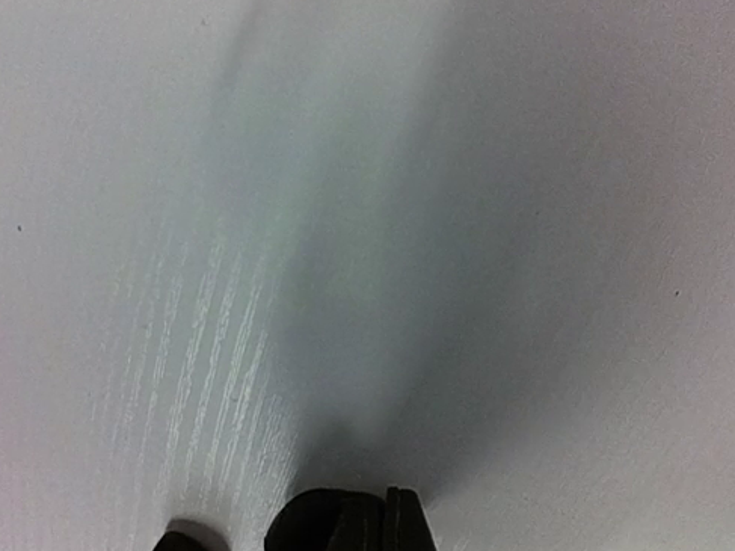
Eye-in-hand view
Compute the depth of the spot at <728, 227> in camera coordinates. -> Around 3.1 inches.
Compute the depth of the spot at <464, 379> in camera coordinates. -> Around 3.6 inches.
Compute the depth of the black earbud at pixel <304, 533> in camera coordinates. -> Around 3.9 inches.
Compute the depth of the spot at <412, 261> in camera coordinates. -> Around 3.5 inches.
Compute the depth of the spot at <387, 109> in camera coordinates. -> Around 3.4 inches.
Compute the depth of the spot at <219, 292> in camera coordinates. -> Around 3.8 inches.
